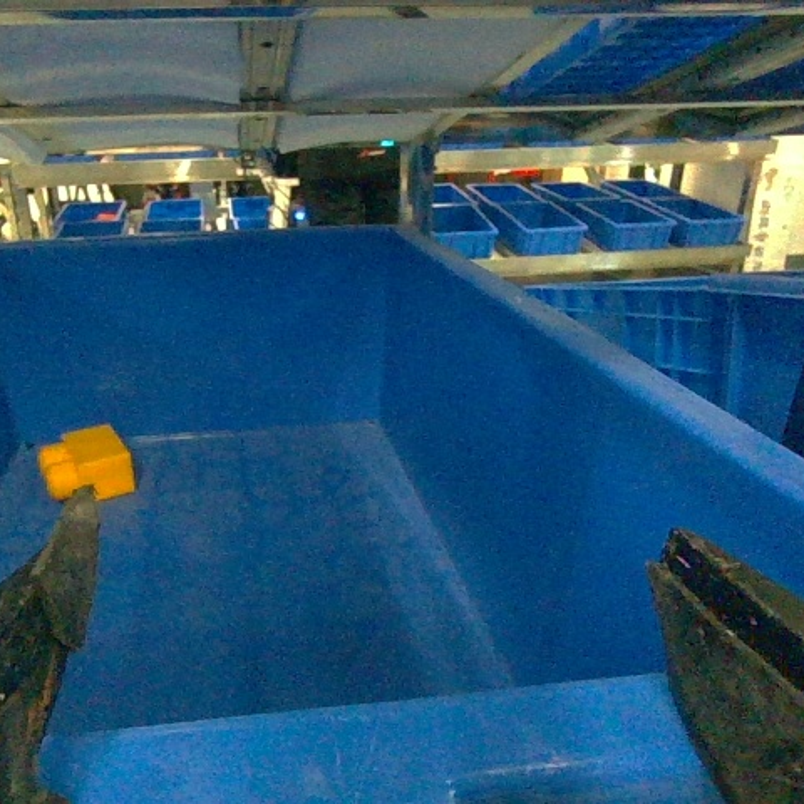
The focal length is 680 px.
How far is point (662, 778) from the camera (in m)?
0.099
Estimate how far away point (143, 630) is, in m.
0.377
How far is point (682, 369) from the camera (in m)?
0.678
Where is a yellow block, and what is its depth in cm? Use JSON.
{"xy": [89, 456], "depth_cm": 48.8}
